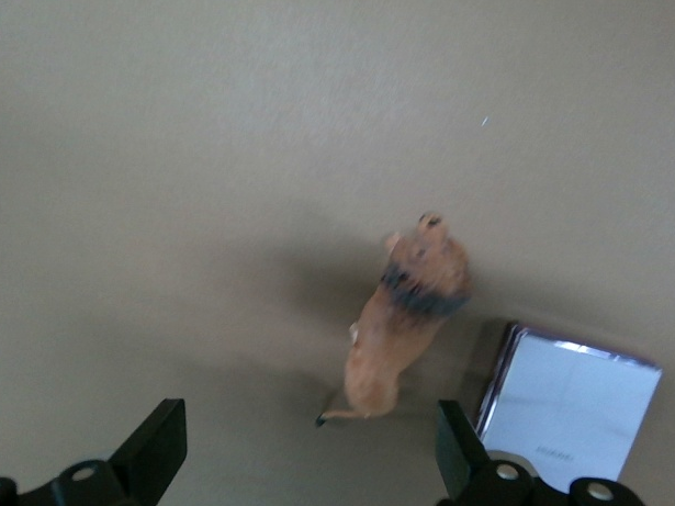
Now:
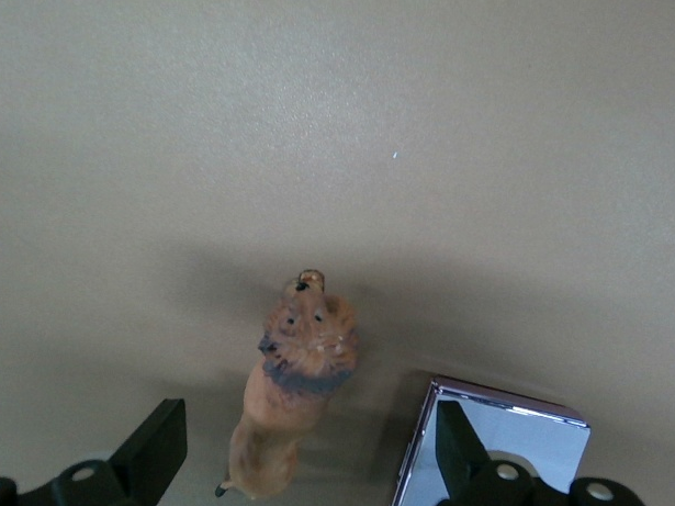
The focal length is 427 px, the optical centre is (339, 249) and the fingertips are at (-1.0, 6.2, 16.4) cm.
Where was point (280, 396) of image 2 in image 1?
[403, 321]
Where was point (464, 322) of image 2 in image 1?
[548, 274]
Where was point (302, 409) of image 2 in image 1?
[422, 332]
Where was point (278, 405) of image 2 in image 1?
[398, 330]
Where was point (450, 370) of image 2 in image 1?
[530, 317]
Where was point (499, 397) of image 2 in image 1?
[576, 341]
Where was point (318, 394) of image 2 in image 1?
[441, 316]
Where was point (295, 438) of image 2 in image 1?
[406, 364]
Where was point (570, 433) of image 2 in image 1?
[641, 375]
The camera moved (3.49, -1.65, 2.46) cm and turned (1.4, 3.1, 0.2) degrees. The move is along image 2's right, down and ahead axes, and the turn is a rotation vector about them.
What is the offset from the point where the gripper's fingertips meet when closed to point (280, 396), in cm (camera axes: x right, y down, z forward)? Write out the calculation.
Match in image 1: (403, 321)
Lens distortion: small
Without the rotation = (403, 321) rotated by (-1.4, -3.1, -0.2) degrees = (380, 331)
Shift in x = 380 - 280 = 100 px
Pixels from centre = 380 - 339 = 41 px
Depth = (focal length × move right - pixels from centre × move ahead) / shift = (427 × 3.49 - 41 × 2.46) / 100 = (1490.23 - 100.86) / 100 = 1389.37 / 100 = 13.9 cm
Right of the camera = (x - centre x) × depth / focal length = (280 - 339) × 13.9 / 427 = -1.9 cm
Down from the camera = (y - centre y) × depth / focal length = (396 - 249) × 13.9 / 427 = 4.8 cm
From the fingertips = (right, down, depth) - fingertips = (-1.9, 4.8, 13.9) - (-1.0, 6.2, 16.4) = (-0.9, -1.4, -2.5) cm
Would closing now pinch that exact spot? maybe
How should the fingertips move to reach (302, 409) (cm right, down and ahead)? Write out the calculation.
Match in image 1: (422, 332)
Lens distortion: small
Without the rotation = (422, 332) rotated by (-1.4, -3.1, -0.2) degrees = (399, 342)
Shift in x = 399 - 302 = 97 px
Pixels from centre = 399 - 339 = 60 px
Depth = (focal length × move right - pixels from centre × move ahead) / shift = (427 × 3.49 - 60 × 2.46) / 97 = (1490.23 - 147.6) / 97 = 1342.63 / 97 = 13.8 cm
Right of the camera = (x - centre x) × depth / focal length = (302 - 339) × 13.8 / 427 = -1.2 cm
Down from the camera = (y - centre y) × depth / focal length = (409 - 249) × 13.8 / 427 = 5.2 cm
From the fingertips = (right, down, depth) - fingertips = (-1.2, 5.2, 13.8) - (-1.0, 6.2, 16.4) = (-0.2, -1.0, -2.6) cm
Would closing now pinch that exact spot? maybe
